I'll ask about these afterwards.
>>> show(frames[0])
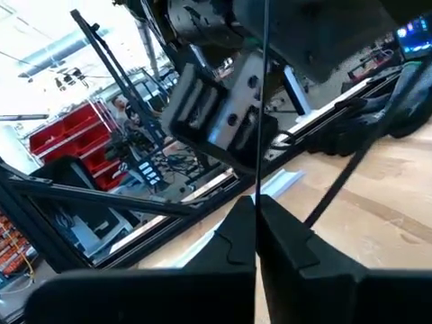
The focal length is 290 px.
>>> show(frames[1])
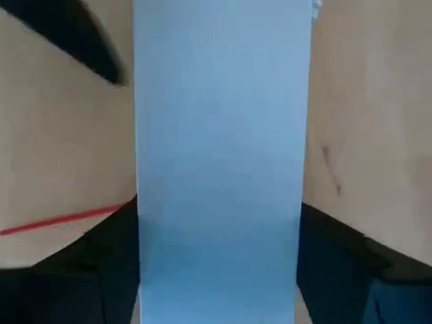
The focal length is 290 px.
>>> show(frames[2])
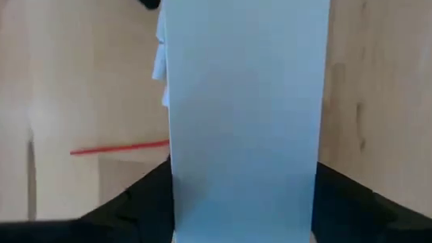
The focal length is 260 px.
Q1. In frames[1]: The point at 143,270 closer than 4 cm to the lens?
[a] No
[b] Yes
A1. [a]

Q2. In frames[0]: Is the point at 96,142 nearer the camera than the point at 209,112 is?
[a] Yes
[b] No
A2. [b]

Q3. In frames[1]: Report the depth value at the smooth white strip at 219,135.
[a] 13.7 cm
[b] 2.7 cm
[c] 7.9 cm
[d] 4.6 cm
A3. [c]

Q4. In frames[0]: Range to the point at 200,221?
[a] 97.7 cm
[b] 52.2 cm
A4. [b]

